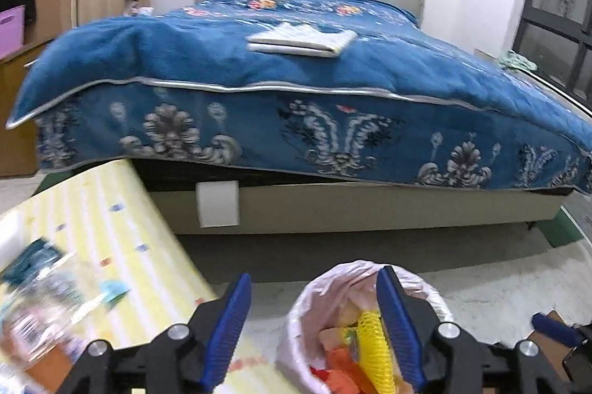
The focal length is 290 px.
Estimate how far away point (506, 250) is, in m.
0.96
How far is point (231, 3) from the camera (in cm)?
146.6
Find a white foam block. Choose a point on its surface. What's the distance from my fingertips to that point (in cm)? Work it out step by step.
Where the fingertips would meet: at (312, 282), depth: about 13.1 cm
White foam block: at (216, 198), depth: about 55.3 cm
Ahead = object depth - fingertip depth = 55.3 - 13.1 = 42.2 cm
Right of the fingertips: about -19.3 cm
Down from the fingertips: about -5.3 cm
Distance = sqrt(ahead^2 + right^2 + down^2) = sqrt(42.2^2 + (-19.3)^2 + (-5.3)^2) = 46.7 cm
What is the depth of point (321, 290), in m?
0.44
